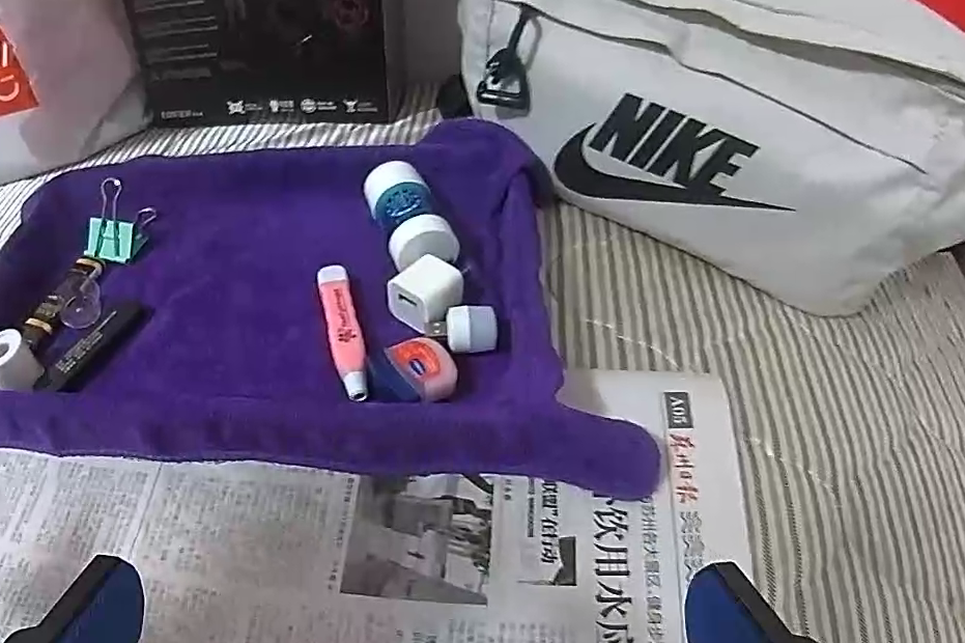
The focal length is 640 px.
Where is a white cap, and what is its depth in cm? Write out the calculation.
Location: (423, 238)
Edge pixels: (389, 246), (455, 236)
Apparent size = sqrt((455 - 389)^2 + (246 - 236)^2) = 67 px
Actual size ≈ 3.6 cm
Depth = focal length * actual size / apparent size = 640 * 3.6 / 67 = 34.4 cm
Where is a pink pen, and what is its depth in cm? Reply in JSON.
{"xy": [348, 351], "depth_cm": 31.0}
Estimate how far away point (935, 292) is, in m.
0.352
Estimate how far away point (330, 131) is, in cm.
47.9
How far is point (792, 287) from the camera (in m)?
0.332
